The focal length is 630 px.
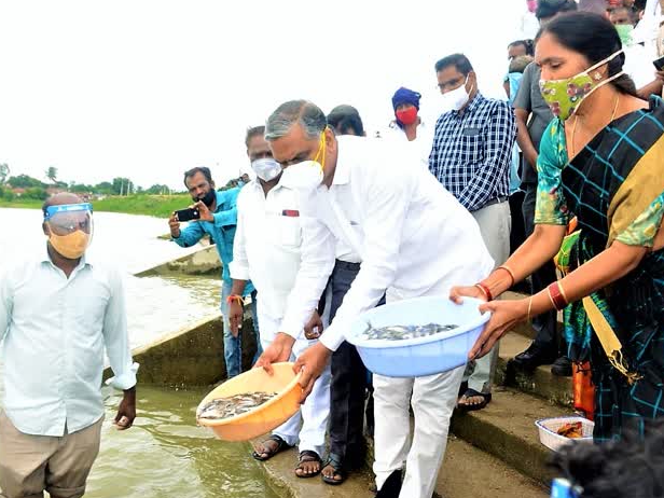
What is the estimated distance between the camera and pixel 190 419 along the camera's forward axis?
5.78 m

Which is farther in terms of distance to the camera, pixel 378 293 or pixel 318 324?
pixel 318 324

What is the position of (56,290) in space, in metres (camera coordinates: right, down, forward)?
(-1.45, 0.22, 3.38)

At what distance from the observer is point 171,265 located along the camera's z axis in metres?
17.1

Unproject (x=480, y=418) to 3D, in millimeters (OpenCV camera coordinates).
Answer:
(882, 1010, 3734)

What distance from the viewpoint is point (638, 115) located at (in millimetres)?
1949

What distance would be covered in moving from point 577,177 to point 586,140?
150 millimetres

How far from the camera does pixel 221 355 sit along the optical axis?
6.81m

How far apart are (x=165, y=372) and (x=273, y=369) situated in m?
4.01

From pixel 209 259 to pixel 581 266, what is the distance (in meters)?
15.6

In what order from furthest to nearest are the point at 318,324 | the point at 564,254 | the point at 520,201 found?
the point at 520,201 → the point at 318,324 → the point at 564,254

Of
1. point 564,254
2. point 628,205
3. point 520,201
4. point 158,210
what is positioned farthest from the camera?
point 158,210

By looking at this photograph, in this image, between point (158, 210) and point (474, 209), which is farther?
point (158, 210)

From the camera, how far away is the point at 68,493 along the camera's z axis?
3503 mm

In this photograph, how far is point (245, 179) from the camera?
12393 millimetres

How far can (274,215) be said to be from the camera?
14.9ft

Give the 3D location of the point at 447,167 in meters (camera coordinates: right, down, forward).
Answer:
(0.82, -0.57, 4.42)

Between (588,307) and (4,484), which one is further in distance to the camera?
(4,484)

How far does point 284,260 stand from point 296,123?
1.66m

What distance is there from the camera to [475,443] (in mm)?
3796

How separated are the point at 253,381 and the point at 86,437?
3.66 feet

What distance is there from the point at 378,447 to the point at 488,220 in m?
1.79

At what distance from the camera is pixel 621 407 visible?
2.02 metres
